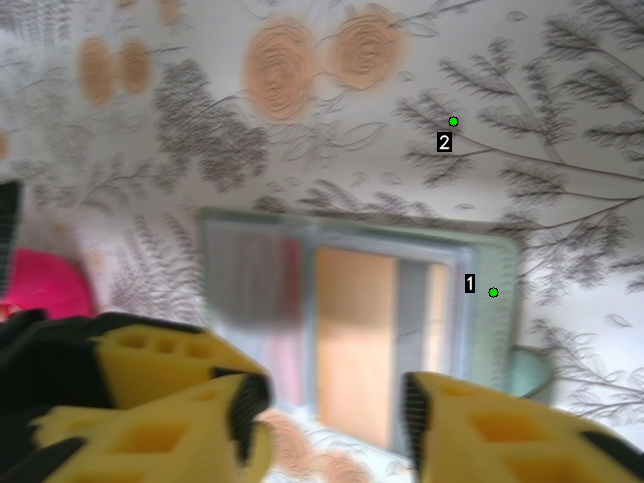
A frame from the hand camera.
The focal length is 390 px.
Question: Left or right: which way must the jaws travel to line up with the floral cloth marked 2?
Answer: right

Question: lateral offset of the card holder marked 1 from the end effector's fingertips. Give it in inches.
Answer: 2.3 in right

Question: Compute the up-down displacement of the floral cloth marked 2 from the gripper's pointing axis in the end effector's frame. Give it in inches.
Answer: 2.1 in up

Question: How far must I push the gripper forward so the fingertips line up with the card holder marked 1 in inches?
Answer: around 1.9 in

